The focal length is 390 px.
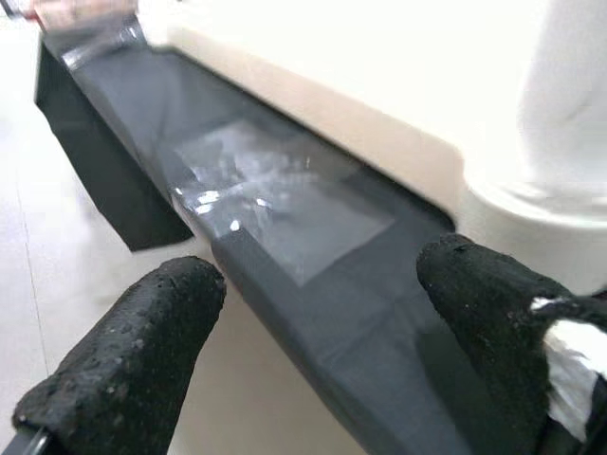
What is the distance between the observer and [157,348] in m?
0.067

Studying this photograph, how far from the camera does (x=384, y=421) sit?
10.6 cm

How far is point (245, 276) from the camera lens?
0.155 meters

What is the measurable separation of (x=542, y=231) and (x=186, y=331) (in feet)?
0.326

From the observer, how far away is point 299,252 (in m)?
0.157

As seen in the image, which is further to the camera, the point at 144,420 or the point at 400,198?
the point at 400,198

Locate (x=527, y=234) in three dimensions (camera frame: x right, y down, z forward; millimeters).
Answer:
(65, 2, 114)

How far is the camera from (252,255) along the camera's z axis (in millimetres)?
160

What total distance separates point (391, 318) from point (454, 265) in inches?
1.88

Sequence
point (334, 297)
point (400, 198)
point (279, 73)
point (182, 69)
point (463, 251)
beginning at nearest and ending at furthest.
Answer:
point (463, 251) → point (334, 297) → point (400, 198) → point (279, 73) → point (182, 69)

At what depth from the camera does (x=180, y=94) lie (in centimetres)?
30.0

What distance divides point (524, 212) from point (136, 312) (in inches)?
4.10

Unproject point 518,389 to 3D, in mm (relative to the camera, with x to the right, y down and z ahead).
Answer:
(36, 27, 65)

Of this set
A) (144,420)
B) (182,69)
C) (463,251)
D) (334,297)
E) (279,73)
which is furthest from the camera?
(182,69)

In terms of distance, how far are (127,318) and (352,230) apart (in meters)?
0.108

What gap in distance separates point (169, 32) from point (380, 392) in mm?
418

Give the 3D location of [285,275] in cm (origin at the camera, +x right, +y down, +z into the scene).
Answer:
(-0.8, 1.8, 14.9)

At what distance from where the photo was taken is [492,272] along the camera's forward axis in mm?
75

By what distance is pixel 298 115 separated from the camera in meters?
0.245

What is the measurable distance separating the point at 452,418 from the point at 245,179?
144 mm

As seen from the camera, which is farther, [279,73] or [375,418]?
[279,73]

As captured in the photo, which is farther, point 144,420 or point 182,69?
point 182,69

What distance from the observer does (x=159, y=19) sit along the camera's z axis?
0.408m
